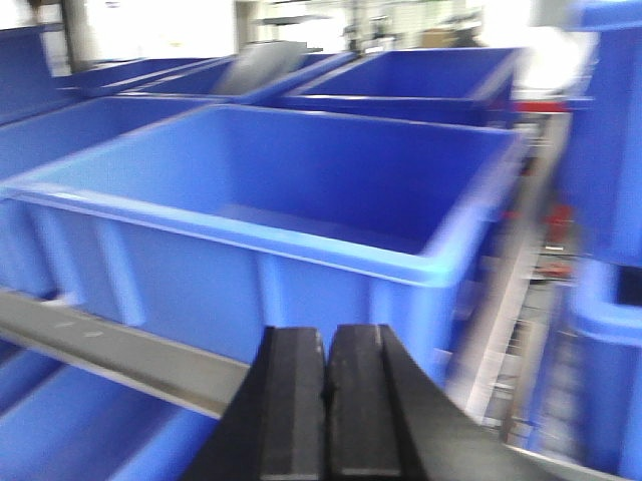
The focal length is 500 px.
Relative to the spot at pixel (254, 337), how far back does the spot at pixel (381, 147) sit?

20.4 cm.

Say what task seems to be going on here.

The gripper seems to be approaching or handling an open container, though nothing is held in its jaws that can be seen.

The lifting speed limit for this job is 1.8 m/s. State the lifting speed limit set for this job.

1.8 m/s

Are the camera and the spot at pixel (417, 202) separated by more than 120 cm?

Nope.

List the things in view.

There are several blue bins, grey metal-looking strips, some small blurry red items at the right, and dark gripper fingers.

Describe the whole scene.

An open blue bin with a lighter rim sits in the middle, on or beside grey metal-looking strips. More blue containers surround it, and the background is blurry. Dark gripper fingers reach in from the bottom edge.

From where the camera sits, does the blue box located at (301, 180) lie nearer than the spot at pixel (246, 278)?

Nope.

